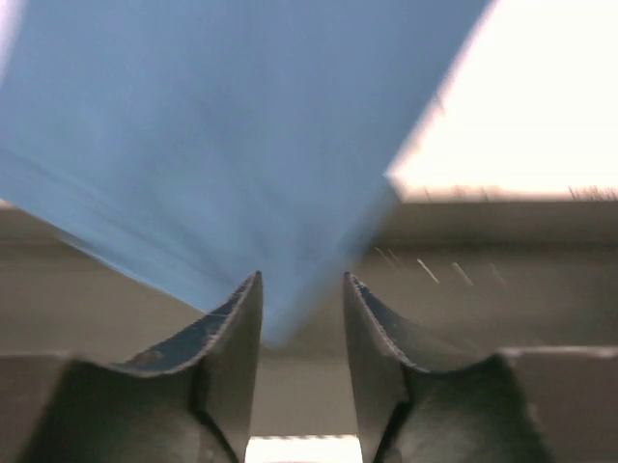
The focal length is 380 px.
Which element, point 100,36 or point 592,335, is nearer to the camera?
point 100,36

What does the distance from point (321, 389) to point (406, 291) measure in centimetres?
7.6

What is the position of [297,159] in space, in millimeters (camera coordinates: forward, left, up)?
(204, 5, 39)

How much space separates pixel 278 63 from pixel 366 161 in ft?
0.226

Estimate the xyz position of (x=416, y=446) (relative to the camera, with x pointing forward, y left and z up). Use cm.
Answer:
(6.2, -1.8, -3.5)

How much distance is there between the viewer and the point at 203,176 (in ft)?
0.671

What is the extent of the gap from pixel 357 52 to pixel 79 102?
14.8 cm

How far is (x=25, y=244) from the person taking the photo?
20.8 centimetres

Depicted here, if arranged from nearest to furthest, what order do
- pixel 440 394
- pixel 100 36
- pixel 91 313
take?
pixel 440 394 → pixel 100 36 → pixel 91 313

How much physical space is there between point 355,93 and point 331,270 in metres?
0.097

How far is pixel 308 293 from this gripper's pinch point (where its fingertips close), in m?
0.067

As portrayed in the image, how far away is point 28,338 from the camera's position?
0.711ft

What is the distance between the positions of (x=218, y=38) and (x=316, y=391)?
7.96 inches

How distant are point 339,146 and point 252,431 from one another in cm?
17.5

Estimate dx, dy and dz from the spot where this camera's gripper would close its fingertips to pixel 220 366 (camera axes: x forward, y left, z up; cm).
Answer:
(-7.1, 1.6, -0.7)

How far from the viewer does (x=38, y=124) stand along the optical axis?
0.199m

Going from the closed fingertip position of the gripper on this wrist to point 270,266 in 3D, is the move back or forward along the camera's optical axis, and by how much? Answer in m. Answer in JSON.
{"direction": "forward", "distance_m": 0.064}

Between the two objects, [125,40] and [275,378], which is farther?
[275,378]

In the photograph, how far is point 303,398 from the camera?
8.76 inches

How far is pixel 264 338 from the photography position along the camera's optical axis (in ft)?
0.711

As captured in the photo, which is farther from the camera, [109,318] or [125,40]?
[109,318]

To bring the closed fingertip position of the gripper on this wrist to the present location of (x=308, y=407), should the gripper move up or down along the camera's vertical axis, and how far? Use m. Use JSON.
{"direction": "down", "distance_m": 0.083}

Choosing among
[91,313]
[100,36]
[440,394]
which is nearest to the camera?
[440,394]

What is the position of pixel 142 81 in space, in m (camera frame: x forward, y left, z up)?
(0.195, 0.086, 0.079)

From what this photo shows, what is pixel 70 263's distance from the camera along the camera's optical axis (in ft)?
0.689

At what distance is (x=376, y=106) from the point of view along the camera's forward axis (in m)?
0.200

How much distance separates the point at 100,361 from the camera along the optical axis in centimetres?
21.8
